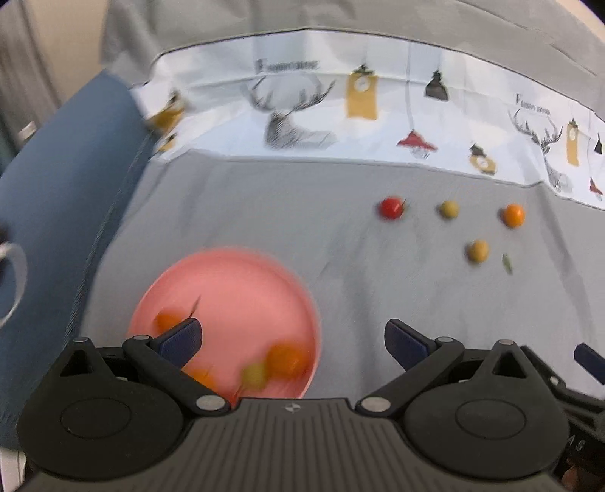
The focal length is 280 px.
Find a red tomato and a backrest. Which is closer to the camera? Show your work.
Red tomato: at (391, 207), depth ≈ 35.8 cm
Backrest: at (340, 94), depth ≈ 48.6 cm
Depths: 35.8 < 48.6
Closer to the camera: red tomato
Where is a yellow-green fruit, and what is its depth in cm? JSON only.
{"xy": [449, 209], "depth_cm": 36.0}
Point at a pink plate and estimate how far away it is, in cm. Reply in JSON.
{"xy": [234, 287], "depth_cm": 30.7}
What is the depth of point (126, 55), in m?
0.381
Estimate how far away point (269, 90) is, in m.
0.486
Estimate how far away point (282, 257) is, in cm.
34.2
